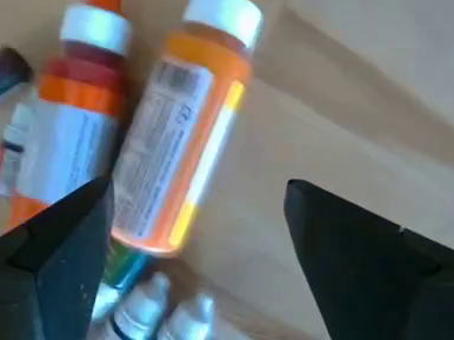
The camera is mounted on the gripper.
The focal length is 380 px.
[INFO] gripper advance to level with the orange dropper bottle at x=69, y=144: 3.4 cm
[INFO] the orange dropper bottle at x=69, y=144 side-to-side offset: 4.8 cm to the left
